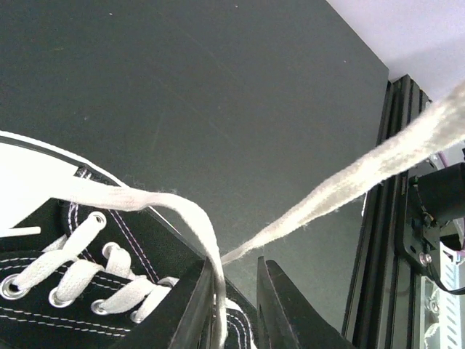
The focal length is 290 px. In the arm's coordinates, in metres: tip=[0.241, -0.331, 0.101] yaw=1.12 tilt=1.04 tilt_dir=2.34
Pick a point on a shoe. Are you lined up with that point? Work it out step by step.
Shoe: at (84, 299)
Spot straight below the gripper: (152, 298)
Offset right in the image ≈ -0.039 m
Offset up in the image ≈ -0.006 m
Image right, in the arm's axes = (cos(yaw), sin(yaw)) = (cos(1.12), sin(1.12)) = (0.436, 0.900)
Image up, in the arm's axes = (-sin(yaw), cos(yaw)) = (-0.900, 0.436)
Move = offset right × image right + offset up × image up = -0.039 × (0.436, 0.900) + (-0.006) × (-0.900, 0.436) = (-0.012, -0.038) m
Goal = tip + move = (0.241, -0.331) + (-0.012, -0.038) = (0.229, -0.369) m
Length of the move = √((-0.012)² + (-0.038)²) = 0.040 m
Lined up (within 0.02 m)? 0.040 ≥ 0.02, so no
